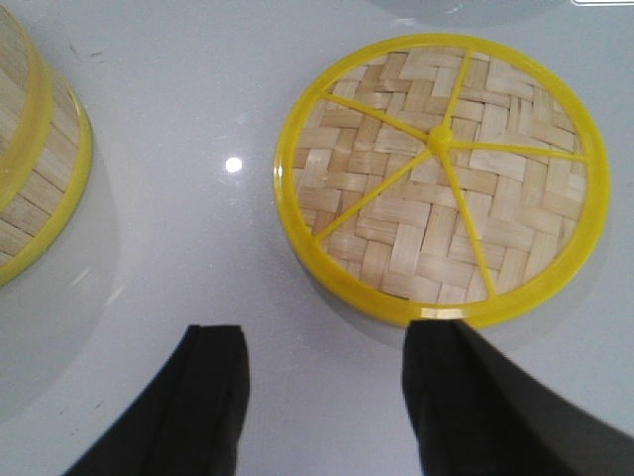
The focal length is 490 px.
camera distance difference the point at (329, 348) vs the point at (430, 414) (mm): 220
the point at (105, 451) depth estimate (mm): 75
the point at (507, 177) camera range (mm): 306
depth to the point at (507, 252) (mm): 296
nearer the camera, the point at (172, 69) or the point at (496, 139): point at (496, 139)
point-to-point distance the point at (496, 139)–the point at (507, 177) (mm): 26
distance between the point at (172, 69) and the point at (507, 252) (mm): 295
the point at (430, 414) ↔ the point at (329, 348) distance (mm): 225
